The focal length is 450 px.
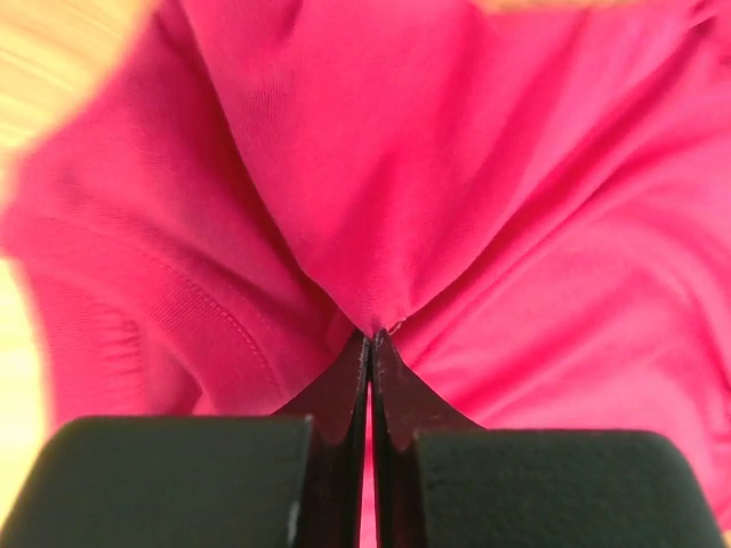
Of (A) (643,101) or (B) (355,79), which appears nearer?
(B) (355,79)

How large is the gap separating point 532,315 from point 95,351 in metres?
0.164

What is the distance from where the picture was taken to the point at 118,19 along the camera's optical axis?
124mm

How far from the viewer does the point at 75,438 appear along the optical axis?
0.033 m

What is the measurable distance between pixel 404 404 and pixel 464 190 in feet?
0.317

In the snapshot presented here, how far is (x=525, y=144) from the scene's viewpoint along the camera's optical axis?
15.8 cm

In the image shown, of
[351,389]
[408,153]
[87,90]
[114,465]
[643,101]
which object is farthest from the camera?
[643,101]

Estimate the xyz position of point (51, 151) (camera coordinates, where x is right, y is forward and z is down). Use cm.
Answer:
(-9.3, 12.7, -3.6)

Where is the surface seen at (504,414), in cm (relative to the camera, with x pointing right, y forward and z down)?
(5.7, 19.3, 6.0)

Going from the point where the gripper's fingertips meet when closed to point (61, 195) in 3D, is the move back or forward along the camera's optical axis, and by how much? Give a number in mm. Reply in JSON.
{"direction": "back", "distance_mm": 20}

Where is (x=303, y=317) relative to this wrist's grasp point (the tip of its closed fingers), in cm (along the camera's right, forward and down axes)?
(-2.4, 1.0, -0.6)

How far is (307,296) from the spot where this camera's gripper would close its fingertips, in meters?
0.027

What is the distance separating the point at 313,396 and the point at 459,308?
0.320 ft

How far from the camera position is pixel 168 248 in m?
0.140

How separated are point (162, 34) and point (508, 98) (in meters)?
0.114

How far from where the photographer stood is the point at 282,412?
0.262ft

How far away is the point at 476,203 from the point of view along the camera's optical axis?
6.25 inches

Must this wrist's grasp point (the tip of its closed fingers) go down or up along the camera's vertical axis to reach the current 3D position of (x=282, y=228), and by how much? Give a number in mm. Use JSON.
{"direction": "up", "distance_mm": 37}

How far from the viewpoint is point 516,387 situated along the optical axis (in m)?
0.189

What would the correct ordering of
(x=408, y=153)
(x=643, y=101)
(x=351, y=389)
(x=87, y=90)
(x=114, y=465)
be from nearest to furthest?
(x=114, y=465) → (x=351, y=389) → (x=87, y=90) → (x=408, y=153) → (x=643, y=101)

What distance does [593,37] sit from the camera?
0.162 m

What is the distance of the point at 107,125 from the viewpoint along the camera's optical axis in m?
0.131

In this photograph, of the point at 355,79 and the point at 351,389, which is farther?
the point at 355,79

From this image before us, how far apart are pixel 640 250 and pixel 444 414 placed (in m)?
0.159

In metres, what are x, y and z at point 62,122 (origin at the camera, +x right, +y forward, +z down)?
(-0.090, 0.127, -0.045)

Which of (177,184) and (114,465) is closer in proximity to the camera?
(114,465)

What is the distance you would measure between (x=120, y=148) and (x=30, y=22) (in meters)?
0.036
